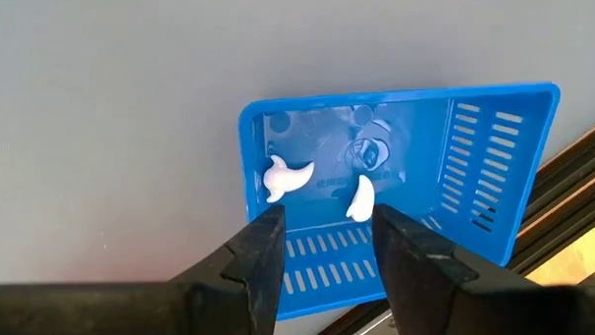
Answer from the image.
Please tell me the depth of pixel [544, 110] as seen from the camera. Approximately 15.6 cm.
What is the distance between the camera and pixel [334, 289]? Approximately 17.7 cm.
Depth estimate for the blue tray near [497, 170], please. Approximately 18.4 cm.
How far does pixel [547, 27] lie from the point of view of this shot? Approximately 20.0 cm.
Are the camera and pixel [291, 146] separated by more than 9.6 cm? Yes.
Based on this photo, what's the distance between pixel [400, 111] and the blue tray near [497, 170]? Approximately 6.5 cm.
